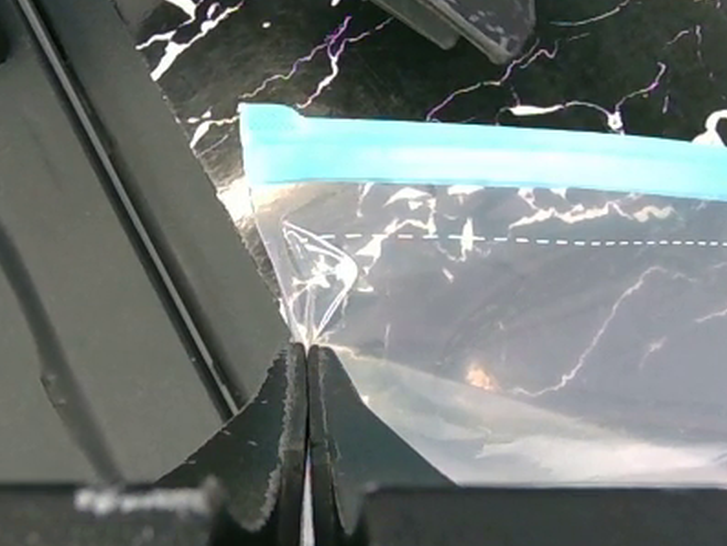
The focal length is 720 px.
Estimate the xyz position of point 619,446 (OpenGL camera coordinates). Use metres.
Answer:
(0.093, -0.063, -0.267)

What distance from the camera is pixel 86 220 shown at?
11.53 inches

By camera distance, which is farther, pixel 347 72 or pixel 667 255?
pixel 347 72

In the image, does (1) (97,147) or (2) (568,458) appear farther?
(1) (97,147)

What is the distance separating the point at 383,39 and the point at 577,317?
13.3 cm

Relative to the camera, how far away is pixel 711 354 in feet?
0.876

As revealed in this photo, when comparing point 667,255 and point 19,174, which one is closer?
point 667,255

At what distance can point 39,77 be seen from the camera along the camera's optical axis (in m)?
0.299

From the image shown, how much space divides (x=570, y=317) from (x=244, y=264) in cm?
12.7

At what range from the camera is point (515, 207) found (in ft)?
0.860

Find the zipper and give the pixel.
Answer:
[546, 165]

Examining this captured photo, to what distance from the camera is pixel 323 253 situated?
27.0 centimetres

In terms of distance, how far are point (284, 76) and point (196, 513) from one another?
274 mm

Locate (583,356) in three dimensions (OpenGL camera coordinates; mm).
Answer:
(80, -30, -268)

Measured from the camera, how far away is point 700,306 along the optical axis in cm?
26.7

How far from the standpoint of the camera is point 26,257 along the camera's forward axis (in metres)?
0.293

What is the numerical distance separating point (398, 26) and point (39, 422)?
218 millimetres

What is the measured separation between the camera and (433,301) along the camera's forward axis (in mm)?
267
